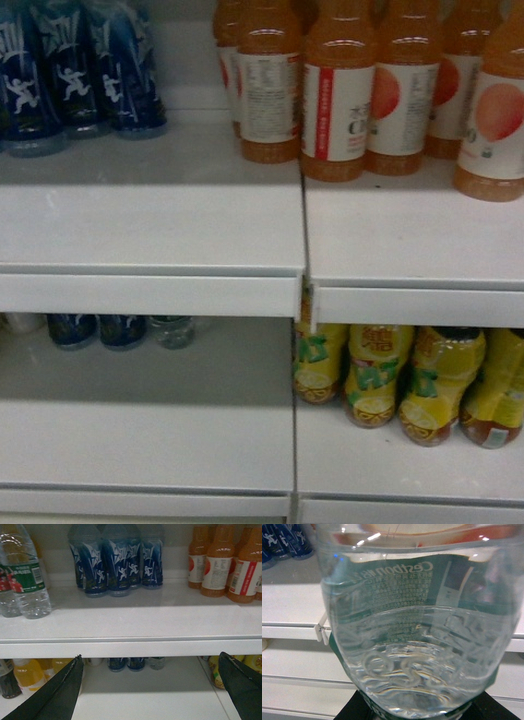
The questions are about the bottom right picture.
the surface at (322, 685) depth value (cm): 55.9
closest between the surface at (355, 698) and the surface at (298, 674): surface at (355, 698)
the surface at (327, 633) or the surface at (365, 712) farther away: surface at (327, 633)
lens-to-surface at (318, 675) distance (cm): 56.4
